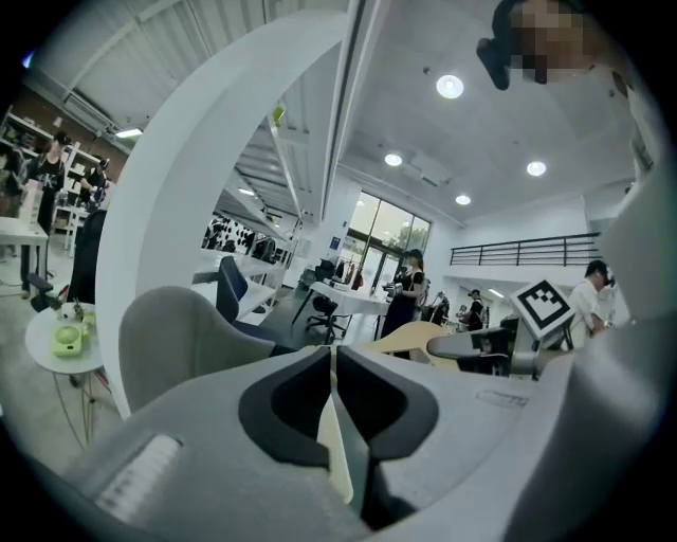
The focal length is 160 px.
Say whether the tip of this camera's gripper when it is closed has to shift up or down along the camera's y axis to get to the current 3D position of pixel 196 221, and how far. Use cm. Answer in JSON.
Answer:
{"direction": "up", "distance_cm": 19.0}

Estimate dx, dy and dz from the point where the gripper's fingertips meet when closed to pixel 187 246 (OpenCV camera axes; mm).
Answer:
(-435, -119, 250)

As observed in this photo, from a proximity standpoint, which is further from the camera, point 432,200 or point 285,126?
point 432,200

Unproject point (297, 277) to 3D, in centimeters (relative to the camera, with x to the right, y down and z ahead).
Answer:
(-128.0, 30.6, 527.3)

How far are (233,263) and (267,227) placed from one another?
64.8 centimetres

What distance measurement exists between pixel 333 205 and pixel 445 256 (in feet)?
16.899

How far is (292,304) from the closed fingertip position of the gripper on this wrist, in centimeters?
343.6

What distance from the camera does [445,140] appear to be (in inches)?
128.20

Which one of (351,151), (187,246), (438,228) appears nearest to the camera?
(187,246)

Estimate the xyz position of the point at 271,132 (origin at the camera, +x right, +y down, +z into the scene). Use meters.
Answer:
(-0.356, -0.753, 0.687)

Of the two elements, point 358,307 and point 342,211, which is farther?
point 342,211

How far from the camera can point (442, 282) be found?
5.985 m

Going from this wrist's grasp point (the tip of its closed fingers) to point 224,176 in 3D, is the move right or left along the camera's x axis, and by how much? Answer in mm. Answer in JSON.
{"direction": "left", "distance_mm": 362}

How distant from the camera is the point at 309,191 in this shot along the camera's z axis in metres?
3.625

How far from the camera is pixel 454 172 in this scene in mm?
4134

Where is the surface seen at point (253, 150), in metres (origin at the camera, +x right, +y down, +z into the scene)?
(-0.595, -0.854, 0.922)

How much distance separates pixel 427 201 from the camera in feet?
18.927

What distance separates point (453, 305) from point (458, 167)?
17.757 ft

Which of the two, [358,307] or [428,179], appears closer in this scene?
[358,307]

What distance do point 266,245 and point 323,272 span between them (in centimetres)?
131.3

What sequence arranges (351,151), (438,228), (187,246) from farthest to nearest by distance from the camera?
1. (438,228)
2. (351,151)
3. (187,246)

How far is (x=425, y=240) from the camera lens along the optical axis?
21.000 feet

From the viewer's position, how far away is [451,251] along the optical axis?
6.102m

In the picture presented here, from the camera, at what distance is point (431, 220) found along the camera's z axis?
6242 millimetres

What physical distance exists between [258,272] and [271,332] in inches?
23.86

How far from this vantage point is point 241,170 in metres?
1.271

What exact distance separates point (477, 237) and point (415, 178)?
3.432m
